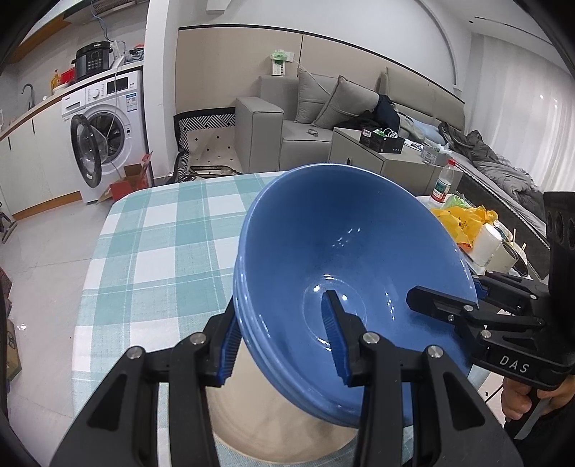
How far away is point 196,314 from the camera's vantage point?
0.271 metres

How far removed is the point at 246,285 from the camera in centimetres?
8.4

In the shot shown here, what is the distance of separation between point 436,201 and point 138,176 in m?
1.497

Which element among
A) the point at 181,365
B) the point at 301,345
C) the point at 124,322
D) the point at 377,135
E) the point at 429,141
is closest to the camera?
the point at 181,365

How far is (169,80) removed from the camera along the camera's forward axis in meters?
1.097

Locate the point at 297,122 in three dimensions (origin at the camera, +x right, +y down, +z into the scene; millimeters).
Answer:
(81, -886, 1606)

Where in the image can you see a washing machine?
(107,136)

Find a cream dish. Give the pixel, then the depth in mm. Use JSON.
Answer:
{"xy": [273, 413], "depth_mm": 170}

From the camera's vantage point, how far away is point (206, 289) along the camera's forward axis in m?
0.305

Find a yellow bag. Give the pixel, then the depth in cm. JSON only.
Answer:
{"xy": [464, 219], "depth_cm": 62.8}

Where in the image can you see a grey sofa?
[287, 122]

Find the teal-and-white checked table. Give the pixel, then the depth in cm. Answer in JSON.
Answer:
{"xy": [161, 252], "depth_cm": 34.8}

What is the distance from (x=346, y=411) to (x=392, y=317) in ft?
0.406

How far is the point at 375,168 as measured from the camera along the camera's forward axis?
2.732 ft

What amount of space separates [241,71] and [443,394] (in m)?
2.010

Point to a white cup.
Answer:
(489, 244)

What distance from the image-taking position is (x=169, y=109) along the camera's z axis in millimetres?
1196

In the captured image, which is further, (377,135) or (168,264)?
(377,135)

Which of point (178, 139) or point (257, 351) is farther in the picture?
point (178, 139)

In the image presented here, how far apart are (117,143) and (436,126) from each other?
3.263 meters

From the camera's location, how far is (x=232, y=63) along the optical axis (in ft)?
4.460

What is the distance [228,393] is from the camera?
182 mm

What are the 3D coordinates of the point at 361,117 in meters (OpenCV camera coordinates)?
(0.549, -0.865, 1.423)
